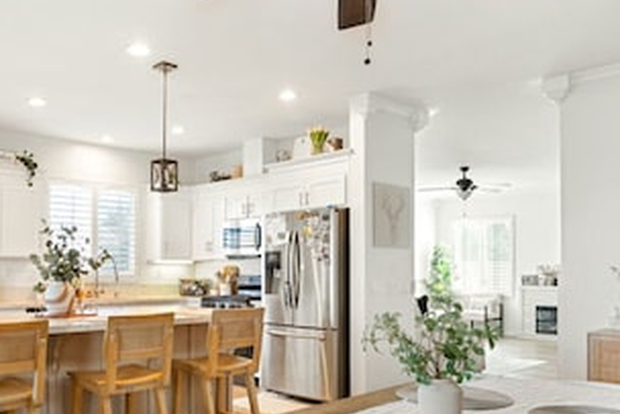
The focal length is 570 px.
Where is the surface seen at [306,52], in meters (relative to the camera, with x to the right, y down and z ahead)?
(-0.05, -1.00, 3.90)

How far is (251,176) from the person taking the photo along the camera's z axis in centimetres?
610

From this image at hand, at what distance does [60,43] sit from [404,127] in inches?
121

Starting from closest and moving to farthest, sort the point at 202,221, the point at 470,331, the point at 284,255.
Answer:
1. the point at 470,331
2. the point at 284,255
3. the point at 202,221

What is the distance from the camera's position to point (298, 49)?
3.85m

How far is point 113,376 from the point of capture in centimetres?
287

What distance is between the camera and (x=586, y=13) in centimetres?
352

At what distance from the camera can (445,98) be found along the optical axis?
5133 mm

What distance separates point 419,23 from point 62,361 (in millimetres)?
2854

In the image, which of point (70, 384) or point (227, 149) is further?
point (227, 149)

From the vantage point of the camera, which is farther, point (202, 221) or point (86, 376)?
point (202, 221)

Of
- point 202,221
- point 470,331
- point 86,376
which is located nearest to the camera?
point 470,331

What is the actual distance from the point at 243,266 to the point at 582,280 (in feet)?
11.2

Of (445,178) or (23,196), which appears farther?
(445,178)

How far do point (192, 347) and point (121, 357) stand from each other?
92cm

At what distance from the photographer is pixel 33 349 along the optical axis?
2586 mm

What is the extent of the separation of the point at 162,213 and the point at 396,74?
10.9ft

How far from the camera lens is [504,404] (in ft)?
6.55

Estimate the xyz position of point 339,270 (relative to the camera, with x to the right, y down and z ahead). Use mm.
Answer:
(222, 559, 4967)

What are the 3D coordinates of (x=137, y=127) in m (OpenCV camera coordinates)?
(-1.75, -0.78, 5.65)

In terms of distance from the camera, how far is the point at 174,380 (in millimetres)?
3652

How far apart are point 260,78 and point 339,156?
114cm

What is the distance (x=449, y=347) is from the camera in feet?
5.44
